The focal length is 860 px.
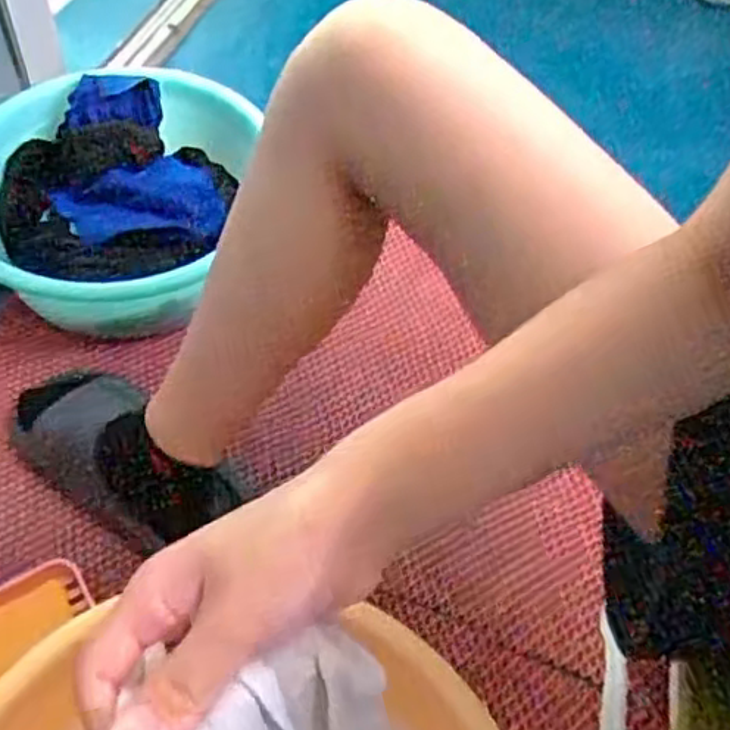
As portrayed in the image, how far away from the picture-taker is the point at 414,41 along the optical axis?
0.53 m

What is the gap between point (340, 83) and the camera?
0.55 metres

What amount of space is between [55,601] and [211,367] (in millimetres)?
266

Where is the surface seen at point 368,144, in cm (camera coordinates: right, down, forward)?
(0.3, -15.2, 58.8)

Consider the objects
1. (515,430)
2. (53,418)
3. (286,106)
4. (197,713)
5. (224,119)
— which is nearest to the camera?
(197,713)

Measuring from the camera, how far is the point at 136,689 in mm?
298

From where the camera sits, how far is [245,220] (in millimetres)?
603

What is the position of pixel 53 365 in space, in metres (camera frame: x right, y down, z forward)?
(-0.309, 0.001, 0.844)

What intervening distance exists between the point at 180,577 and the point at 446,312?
1.270 feet

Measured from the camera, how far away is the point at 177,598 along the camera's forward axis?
0.980 feet

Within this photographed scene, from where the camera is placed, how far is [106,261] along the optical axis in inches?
33.23

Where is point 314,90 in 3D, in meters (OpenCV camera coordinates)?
(-0.033, -0.178, 0.545)

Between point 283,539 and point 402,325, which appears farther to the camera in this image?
point 402,325

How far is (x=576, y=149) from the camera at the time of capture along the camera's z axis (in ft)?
1.93

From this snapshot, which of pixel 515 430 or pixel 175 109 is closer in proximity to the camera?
pixel 515 430

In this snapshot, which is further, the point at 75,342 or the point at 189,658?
the point at 75,342

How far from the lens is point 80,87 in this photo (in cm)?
85.3

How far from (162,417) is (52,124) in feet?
1.23

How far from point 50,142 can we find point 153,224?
0.437 feet

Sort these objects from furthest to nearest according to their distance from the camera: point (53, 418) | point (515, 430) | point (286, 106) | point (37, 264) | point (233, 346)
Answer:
point (37, 264), point (53, 418), point (233, 346), point (286, 106), point (515, 430)

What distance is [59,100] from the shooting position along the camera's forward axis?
848mm

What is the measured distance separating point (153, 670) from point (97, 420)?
470mm

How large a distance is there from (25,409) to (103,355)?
0.411ft
